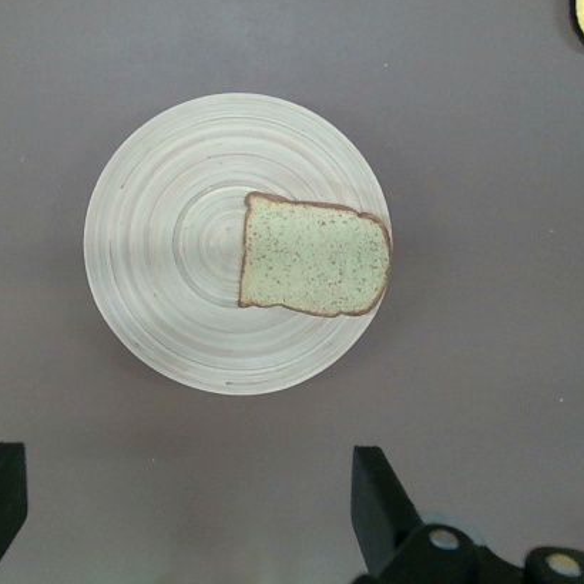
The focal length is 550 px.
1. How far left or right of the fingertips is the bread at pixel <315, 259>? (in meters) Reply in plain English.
Around 0.095 meters to the right.
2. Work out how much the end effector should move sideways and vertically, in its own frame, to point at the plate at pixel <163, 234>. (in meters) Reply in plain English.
It's 0.054 meters to the left and 0.041 meters up in the gripper's frame.
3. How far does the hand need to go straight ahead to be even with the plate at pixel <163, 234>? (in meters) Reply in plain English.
Approx. 0.398 meters.
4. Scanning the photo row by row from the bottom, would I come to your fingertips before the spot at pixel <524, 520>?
No.
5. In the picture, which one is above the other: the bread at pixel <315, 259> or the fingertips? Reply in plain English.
The bread at pixel <315, 259> appears above the fingertips in the picture.
